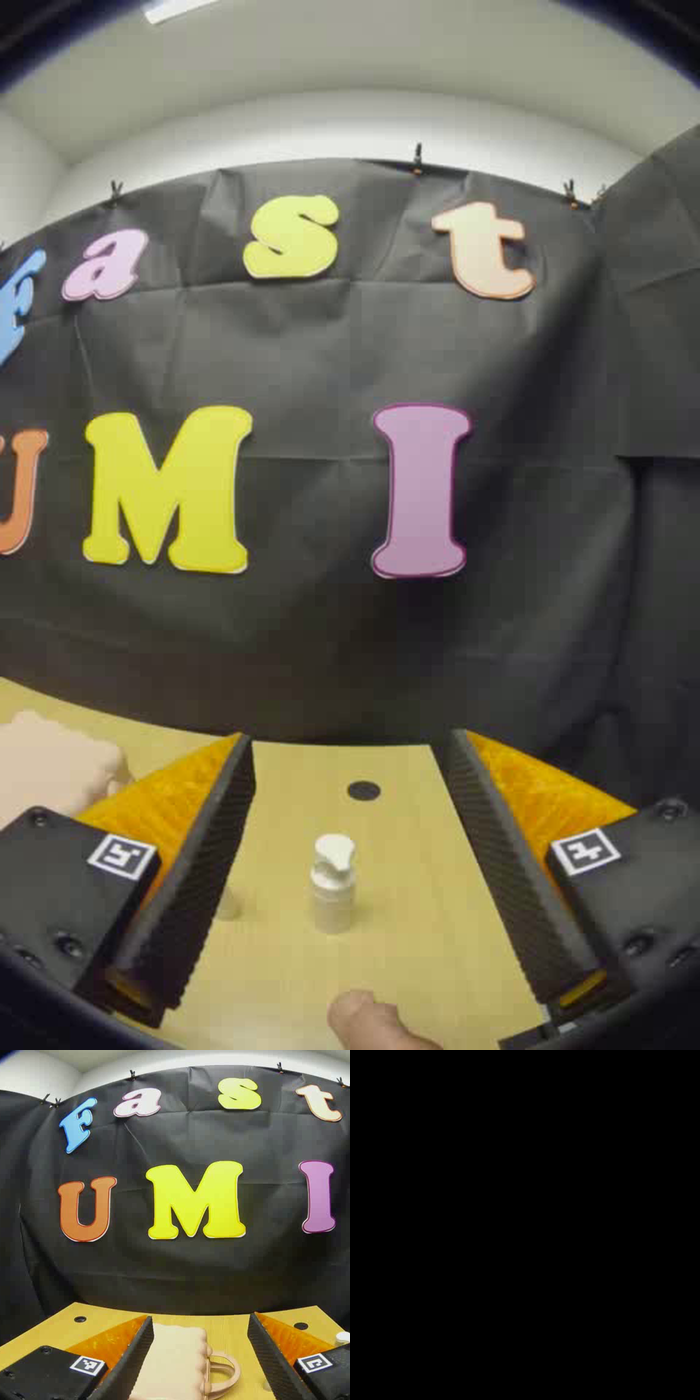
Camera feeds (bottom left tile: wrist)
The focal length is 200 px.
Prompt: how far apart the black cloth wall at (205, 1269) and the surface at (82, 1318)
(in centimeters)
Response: I'd say 51.7 centimeters.

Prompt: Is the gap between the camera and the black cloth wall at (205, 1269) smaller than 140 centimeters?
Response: yes

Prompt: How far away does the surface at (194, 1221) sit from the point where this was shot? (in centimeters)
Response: Depth: 60.8 centimeters.

